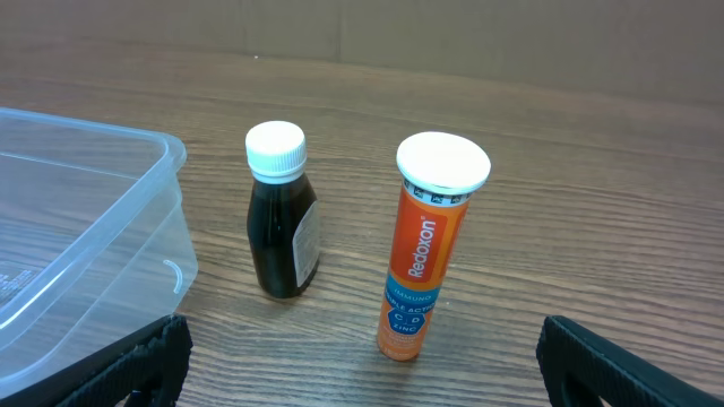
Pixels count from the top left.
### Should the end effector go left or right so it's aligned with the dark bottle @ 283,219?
Left.

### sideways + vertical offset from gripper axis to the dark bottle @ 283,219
4.1cm to the left; 2.0cm down.

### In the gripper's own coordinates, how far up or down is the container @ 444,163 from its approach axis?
2.9cm up.

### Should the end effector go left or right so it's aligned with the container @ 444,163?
Right.

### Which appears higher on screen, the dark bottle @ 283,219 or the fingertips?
The dark bottle @ 283,219.

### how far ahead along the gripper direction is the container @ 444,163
5.4cm.

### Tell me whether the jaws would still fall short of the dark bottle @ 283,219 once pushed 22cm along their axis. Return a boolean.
False

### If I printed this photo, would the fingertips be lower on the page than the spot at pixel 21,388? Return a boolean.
False.

